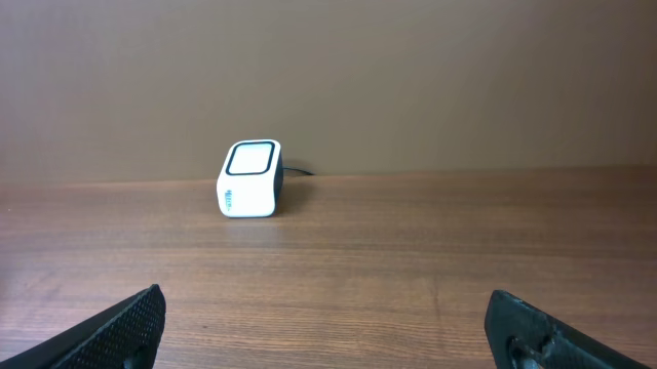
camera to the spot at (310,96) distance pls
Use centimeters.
58 cm
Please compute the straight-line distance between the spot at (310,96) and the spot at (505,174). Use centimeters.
37 cm
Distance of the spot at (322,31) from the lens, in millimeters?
529 mm
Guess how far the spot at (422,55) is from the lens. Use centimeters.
53 cm
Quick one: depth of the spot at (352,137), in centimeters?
60 cm
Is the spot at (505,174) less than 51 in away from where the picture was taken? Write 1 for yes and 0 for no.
1
